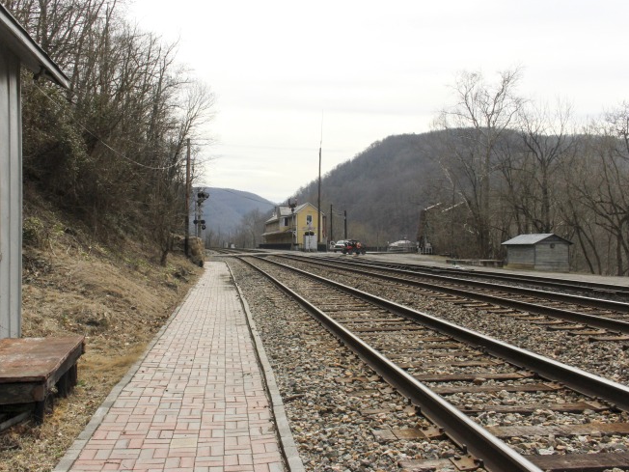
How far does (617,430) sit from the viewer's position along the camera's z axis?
4609 millimetres

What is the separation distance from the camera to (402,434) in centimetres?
471

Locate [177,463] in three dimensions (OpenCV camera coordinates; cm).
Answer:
(-99, 165, 409)

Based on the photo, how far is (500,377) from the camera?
6326mm

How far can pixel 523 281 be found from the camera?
18.9 metres

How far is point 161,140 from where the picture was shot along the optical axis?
2579cm

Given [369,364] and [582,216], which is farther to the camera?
[582,216]

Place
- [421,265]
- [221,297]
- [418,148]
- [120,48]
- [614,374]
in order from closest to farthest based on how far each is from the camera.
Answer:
[614,374] < [221,297] < [120,48] < [421,265] < [418,148]

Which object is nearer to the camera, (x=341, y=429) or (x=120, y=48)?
(x=341, y=429)

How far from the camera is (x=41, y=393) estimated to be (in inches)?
178

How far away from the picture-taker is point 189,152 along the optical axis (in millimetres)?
28119

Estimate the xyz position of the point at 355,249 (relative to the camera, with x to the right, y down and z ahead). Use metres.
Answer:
(3.97, 1.32, 55.49)

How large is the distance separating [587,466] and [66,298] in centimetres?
832

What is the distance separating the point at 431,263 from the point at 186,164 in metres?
17.7

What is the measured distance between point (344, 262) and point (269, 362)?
92.2ft

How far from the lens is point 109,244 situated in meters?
18.9

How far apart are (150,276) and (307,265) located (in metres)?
15.4

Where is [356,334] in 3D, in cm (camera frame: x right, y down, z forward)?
(69, 163, 942)

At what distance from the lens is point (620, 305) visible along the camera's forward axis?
11.4m

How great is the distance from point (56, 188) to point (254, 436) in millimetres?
14901

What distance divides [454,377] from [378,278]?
49.2 ft

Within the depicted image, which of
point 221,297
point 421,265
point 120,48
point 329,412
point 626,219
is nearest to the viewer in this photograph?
point 329,412

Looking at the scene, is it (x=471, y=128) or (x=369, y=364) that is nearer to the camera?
(x=369, y=364)
